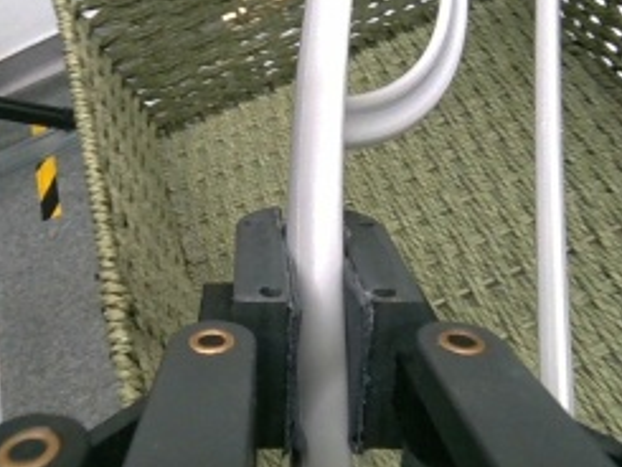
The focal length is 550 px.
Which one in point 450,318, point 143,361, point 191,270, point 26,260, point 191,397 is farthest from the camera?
point 26,260

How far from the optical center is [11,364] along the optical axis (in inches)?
38.01

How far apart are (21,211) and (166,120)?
3.173 ft

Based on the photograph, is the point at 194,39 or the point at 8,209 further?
the point at 8,209

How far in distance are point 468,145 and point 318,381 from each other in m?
0.25

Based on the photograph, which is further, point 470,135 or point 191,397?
point 470,135

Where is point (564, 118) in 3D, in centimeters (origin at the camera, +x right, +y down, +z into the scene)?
(13.5, -6.2, 31.0)

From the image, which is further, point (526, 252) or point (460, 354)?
point (526, 252)

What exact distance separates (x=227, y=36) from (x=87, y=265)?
0.85 meters

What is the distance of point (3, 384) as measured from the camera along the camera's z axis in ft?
3.11

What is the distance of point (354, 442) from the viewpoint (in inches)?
3.45

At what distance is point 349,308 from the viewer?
90 mm

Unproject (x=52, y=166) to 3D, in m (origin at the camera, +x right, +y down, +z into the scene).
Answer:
(-0.595, -0.154, 1.204)

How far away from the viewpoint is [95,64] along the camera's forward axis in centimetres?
26.3

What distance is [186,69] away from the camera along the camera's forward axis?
0.33m

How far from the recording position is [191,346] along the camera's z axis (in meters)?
0.07

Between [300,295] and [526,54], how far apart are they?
0.30 m

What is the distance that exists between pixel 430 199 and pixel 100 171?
0.17 meters

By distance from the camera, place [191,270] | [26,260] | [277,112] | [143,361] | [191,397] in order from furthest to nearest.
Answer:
[26,260]
[277,112]
[191,270]
[143,361]
[191,397]

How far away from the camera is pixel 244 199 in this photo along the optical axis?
12.57 inches

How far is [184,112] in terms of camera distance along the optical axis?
348 mm

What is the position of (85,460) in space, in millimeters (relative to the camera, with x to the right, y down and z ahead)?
(-25, 25, 59)

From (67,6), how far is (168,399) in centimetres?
25.8
